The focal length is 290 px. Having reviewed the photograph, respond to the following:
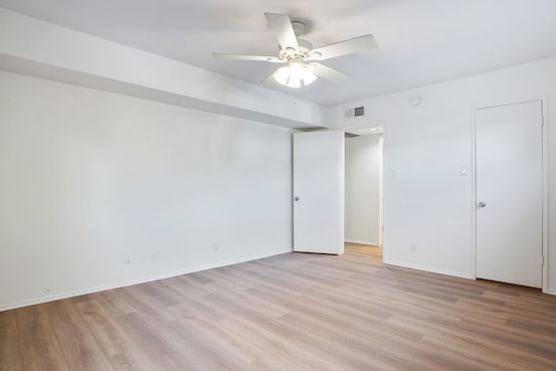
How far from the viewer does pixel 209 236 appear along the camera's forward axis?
4.22m

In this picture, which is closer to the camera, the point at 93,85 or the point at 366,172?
the point at 93,85

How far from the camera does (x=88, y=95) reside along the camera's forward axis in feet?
10.8

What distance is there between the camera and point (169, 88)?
3338 millimetres

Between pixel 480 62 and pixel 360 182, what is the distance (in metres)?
3.30

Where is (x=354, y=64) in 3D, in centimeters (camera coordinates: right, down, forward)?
(88, -137, 330)

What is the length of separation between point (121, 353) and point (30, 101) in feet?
8.51

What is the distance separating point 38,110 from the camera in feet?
9.96

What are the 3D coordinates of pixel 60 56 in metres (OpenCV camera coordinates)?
(-1.92, -1.14, 2.71)

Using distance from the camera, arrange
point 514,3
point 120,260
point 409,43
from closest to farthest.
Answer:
point 514,3
point 409,43
point 120,260

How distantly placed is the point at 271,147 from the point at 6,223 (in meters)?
3.47

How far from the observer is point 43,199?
3.04 metres

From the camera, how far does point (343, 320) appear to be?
2454 millimetres

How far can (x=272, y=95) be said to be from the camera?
433 cm

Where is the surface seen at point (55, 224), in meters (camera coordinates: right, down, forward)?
(-2.30, 0.41, 3.09)

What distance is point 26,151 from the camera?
117 inches

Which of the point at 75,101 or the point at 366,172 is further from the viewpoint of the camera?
the point at 366,172

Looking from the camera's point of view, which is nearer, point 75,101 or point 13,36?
point 13,36

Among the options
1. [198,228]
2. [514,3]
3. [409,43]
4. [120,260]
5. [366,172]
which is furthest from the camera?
[366,172]

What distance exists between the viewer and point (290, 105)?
15.0 ft

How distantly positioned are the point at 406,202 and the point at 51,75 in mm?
4477

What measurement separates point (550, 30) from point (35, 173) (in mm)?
5046

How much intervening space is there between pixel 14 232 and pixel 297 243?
3772 mm
